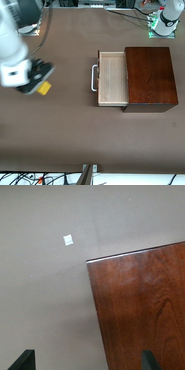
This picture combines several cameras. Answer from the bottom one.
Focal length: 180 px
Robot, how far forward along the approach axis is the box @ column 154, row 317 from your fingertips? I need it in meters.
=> 0.230 m
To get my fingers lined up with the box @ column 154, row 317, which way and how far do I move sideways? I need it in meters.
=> 0.130 m right
